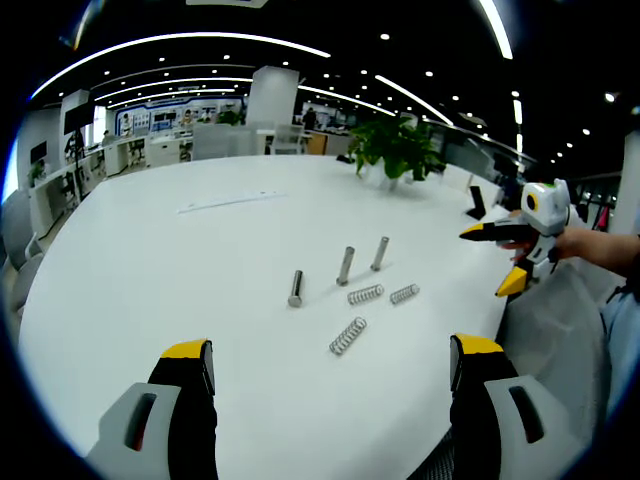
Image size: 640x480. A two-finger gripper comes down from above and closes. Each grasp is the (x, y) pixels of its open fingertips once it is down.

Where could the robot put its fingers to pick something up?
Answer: [[284, 301], [304, 307]]

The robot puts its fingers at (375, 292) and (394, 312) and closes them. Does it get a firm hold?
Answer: No

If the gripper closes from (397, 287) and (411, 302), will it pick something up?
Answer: Yes

